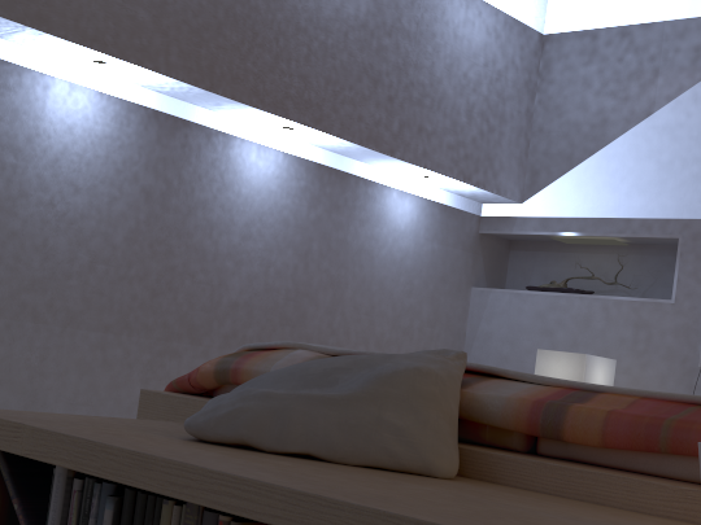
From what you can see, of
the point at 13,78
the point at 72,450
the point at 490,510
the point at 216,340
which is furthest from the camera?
the point at 216,340

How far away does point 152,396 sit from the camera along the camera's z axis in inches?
104

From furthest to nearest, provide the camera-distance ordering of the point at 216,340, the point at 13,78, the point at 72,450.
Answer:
the point at 216,340
the point at 13,78
the point at 72,450

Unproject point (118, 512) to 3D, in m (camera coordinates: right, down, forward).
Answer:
(-0.37, 0.41, 1.82)

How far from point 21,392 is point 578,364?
2.25 m

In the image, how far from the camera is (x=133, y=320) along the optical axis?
4.10 meters

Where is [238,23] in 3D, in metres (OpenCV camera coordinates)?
(-0.41, -0.86, 4.15)

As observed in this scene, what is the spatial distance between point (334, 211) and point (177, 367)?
42.2 inches

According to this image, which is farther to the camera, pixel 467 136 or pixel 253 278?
pixel 467 136

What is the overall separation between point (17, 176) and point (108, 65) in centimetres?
49

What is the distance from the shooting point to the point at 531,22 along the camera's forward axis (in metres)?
5.66

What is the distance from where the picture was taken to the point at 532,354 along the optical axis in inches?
217

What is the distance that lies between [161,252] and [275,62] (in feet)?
2.71

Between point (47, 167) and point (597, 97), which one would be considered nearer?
point (47, 167)

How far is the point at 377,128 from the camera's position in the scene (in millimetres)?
4788

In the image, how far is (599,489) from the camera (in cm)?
193

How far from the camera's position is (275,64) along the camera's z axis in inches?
170

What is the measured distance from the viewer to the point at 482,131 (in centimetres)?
538

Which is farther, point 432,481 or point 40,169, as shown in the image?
point 40,169

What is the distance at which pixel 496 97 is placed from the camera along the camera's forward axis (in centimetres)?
546

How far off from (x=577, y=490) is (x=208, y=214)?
2.65m

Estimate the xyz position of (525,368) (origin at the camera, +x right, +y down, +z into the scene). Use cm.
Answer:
(82, 50, 552)

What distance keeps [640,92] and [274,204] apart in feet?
6.04
